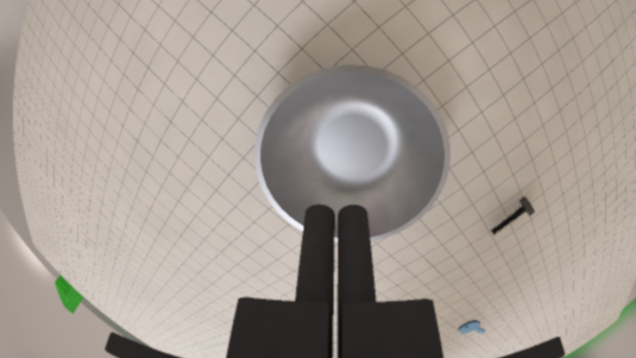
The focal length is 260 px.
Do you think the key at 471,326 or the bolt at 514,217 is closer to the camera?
The bolt.

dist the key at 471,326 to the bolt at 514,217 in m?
About 0.173m.

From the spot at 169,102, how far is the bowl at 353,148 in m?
About 0.117m.

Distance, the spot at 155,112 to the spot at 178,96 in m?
About 0.024m.

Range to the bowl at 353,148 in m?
About 0.136m.

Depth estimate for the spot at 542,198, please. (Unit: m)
About 0.138m.

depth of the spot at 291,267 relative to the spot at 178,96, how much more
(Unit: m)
About 0.061m.

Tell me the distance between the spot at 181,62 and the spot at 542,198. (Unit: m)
About 0.260m.

